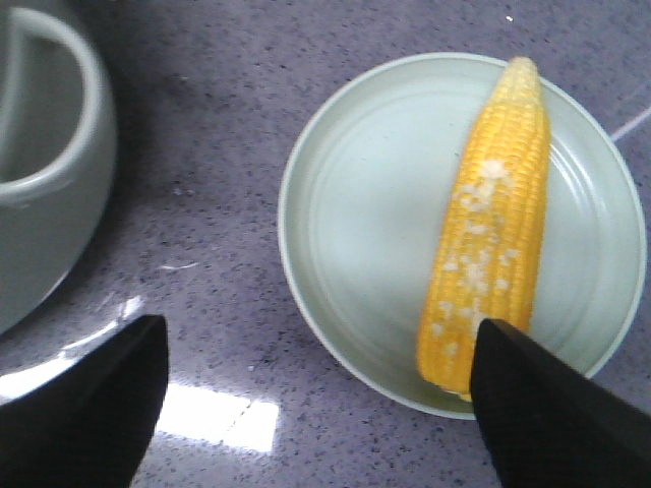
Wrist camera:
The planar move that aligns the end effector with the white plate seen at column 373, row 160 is 1.2 in right and 0.1 in up.
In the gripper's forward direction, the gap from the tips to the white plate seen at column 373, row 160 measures 7.5 in.
